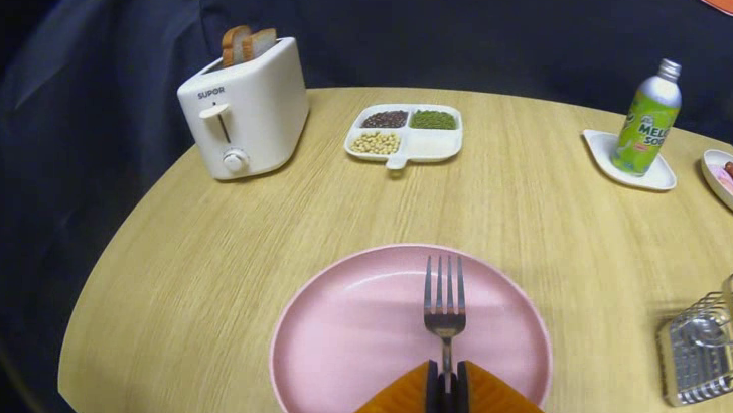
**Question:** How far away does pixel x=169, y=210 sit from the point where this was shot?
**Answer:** 404 mm.

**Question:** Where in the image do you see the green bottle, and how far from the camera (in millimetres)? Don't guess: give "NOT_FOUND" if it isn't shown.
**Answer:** x=646, y=120, 280 mm

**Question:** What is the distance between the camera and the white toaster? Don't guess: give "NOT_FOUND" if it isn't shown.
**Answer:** 351 mm.

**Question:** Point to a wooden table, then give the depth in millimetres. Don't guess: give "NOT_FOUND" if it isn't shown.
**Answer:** x=198, y=299, 286 mm

